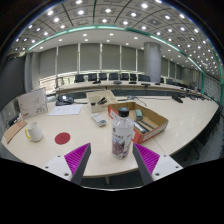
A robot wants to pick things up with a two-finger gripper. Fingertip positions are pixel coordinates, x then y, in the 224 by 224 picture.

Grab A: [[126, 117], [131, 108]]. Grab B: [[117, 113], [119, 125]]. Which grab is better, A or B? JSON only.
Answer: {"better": "B", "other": "finger_hits_object"}

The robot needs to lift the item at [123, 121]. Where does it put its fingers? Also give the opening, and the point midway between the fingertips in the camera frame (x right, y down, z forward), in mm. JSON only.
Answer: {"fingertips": [[109, 123], [135, 116]], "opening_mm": 87, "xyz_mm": [32, 23, 247]}

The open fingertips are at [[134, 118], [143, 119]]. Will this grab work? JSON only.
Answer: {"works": true}

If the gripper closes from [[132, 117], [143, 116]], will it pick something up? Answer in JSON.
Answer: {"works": true}

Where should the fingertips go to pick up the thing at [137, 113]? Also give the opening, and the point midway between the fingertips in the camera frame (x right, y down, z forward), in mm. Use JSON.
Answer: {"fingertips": [[132, 116], [143, 117]], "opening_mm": 78, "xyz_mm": [172, 39, 568]}

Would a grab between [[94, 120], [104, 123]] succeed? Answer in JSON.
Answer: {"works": false, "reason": "too_narrow"}

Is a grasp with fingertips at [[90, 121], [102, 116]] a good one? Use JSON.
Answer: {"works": true}

